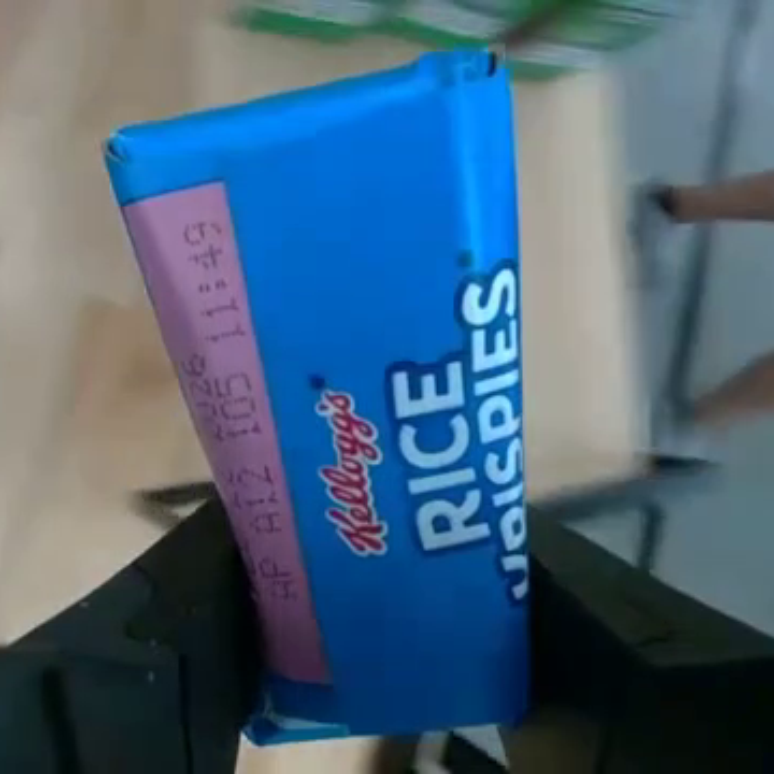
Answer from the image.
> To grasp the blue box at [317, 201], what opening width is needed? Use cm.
I'd put it at 3.3 cm.
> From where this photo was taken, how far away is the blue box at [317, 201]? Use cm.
Its depth is about 6.2 cm.
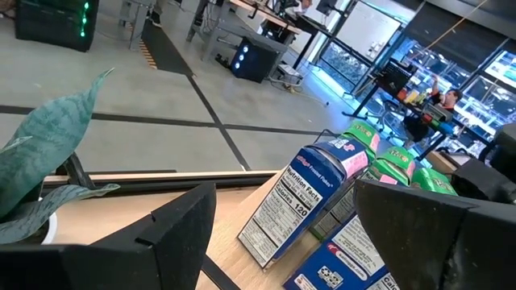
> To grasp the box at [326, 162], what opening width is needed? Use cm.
I'd put it at 4.1 cm.
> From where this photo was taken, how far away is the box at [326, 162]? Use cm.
Its depth is about 19.4 cm.
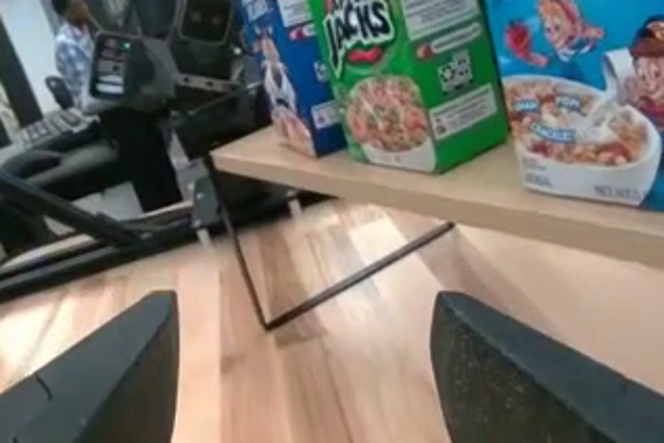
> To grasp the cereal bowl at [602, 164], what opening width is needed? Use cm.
I'd put it at 5.3 cm.
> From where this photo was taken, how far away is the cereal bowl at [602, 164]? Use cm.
Its depth is about 22.8 cm.
